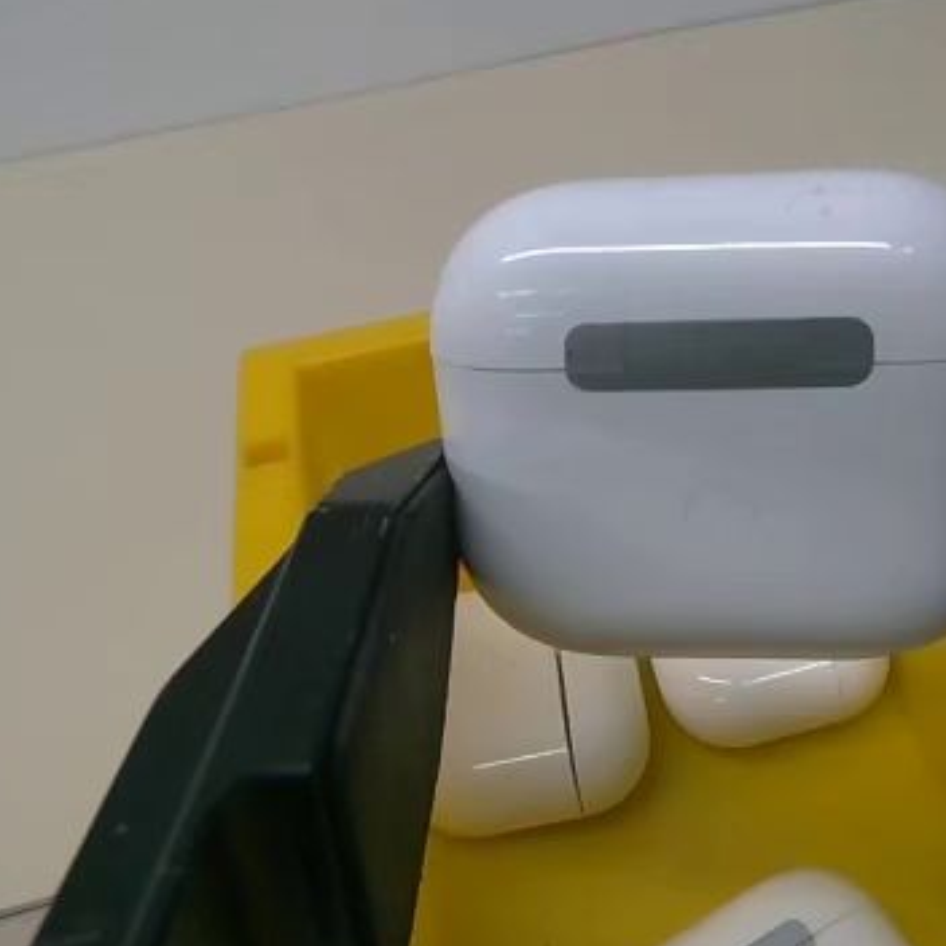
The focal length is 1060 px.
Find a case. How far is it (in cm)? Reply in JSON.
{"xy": [735, 393], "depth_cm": 8.5}
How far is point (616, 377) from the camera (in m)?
0.09
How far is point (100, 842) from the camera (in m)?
0.06
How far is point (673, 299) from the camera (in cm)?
8.3
